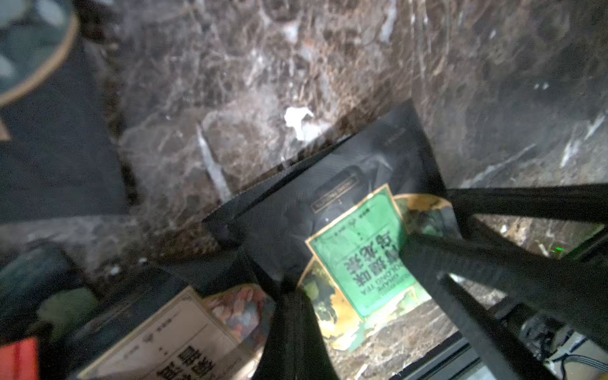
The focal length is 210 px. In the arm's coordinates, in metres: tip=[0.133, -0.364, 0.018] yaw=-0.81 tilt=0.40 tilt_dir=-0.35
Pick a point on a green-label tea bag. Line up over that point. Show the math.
Green-label tea bag: at (358, 250)
Spot straight below the gripper: (295, 297)
Offset right in the image: about 0.021 m
Offset up in the image: about 0.028 m
Image right, in the arm's axes = (cos(yaw), sin(yaw)) = (cos(-0.81), sin(-0.81)) = (0.689, -0.724)
Image up, in the arm's axes = (-sin(yaw), cos(yaw)) = (0.724, 0.689)
Move = offset right * image right + offset up * image up = 0.021 * (0.689, -0.724) + 0.028 * (0.724, 0.689) = (0.035, 0.004) m
New position = tip + move = (0.133, -0.364) + (0.035, 0.004) = (0.168, -0.360) m
Distance to move = sqrt(0.035^2 + 0.004^2) = 0.035 m
Lined up already (within 0.02 m)? 0.035 >= 0.02, so no
